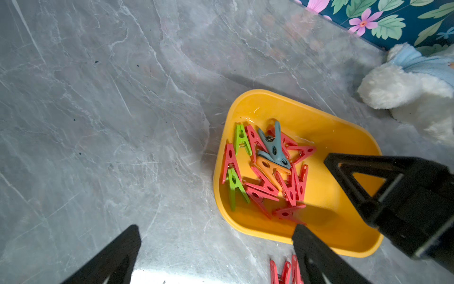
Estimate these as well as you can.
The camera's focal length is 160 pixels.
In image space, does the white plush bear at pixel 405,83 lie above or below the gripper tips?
In the photo, the white plush bear at pixel 405,83 is above the gripper tips.
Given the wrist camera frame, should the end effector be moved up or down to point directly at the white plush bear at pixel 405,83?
Up, as the camera sees it.
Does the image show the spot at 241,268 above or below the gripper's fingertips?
In the image, the spot at 241,268 is below the gripper's fingertips.
